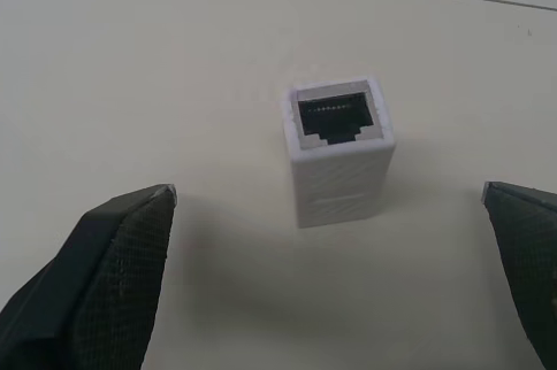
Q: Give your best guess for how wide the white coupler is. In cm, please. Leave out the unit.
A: 2.1
